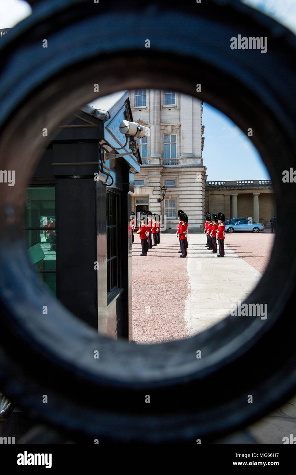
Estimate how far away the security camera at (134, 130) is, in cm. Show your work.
Edge pixels: (119, 126), (148, 133)
Actual size ~ 27.9 cm
Apparent size = sqrt((148 - 119)**2 + (133 - 126)**2) = 30 px
Focal length ~ 310 px
Distance from the camera = focal length * actual size / apparent size = 310 * 27.9 / 30 = 288.3 cm
